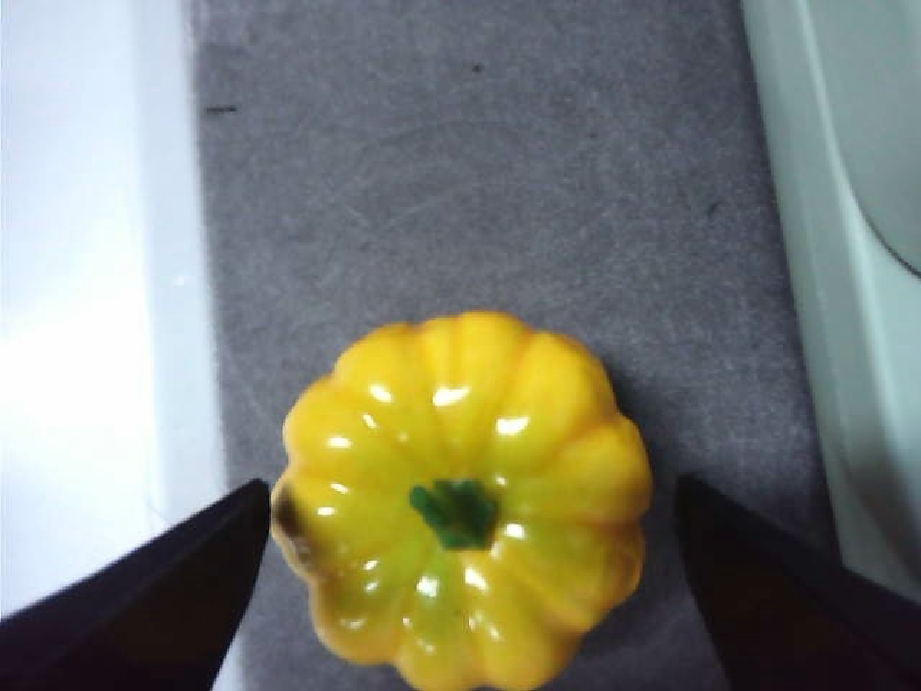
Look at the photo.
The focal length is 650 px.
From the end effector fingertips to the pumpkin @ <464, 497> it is 0.4 centimetres.
